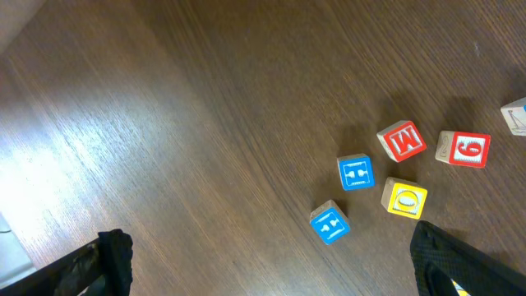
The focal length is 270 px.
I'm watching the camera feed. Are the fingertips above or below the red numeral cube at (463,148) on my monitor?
below

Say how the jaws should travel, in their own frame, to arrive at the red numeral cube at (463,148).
right by 18.2cm, down by 3.4cm, forward by 14.6cm

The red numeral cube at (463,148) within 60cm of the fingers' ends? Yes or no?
yes

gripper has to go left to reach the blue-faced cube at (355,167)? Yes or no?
no

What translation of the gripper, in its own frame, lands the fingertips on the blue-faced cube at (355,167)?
right by 9.1cm, down by 6.0cm, forward by 15.7cm

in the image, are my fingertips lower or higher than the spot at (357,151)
lower

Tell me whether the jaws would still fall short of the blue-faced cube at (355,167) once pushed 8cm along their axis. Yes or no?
yes

